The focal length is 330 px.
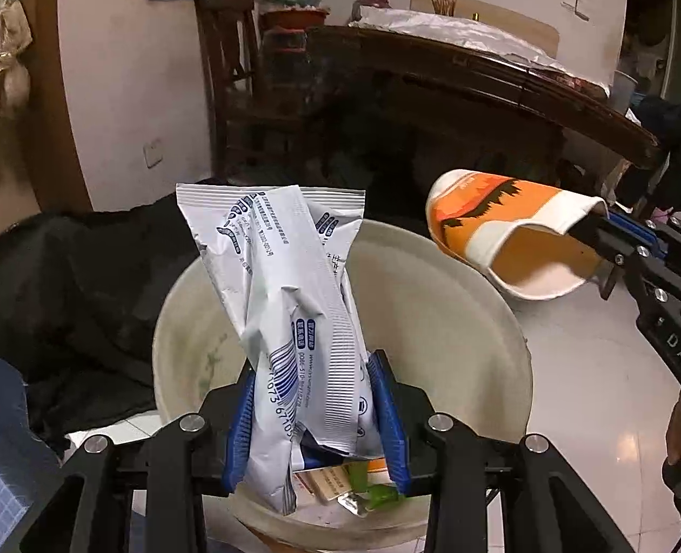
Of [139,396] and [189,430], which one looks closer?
[189,430]

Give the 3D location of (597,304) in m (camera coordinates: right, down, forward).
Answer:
(1.134, 0.126, 1.131)

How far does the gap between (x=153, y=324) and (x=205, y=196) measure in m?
0.640

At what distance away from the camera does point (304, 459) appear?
0.333ft

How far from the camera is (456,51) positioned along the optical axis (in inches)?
17.76

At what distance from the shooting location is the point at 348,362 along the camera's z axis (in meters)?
0.098

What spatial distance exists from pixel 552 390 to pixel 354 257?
88.6cm

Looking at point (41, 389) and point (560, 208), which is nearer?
point (560, 208)

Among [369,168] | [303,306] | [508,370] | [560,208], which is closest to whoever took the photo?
[303,306]

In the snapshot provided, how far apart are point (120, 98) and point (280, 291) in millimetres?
1059

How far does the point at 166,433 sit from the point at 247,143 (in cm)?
156.8

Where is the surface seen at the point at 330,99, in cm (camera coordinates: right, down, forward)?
(-3.4, -82.8, 139.5)

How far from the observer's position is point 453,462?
0.063 meters

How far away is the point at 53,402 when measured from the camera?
0.535 m

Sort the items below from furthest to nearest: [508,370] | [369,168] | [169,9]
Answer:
[369,168]
[169,9]
[508,370]

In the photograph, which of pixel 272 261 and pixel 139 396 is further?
pixel 139 396

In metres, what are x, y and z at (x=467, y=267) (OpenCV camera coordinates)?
(0.103, -0.007, 0.255)

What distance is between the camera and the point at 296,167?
1.225m

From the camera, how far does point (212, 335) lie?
0.858 ft

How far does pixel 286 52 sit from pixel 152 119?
2.439ft

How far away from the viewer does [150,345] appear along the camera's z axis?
65.5cm

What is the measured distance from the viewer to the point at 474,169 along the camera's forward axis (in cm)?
96.7

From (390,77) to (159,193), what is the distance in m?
0.917
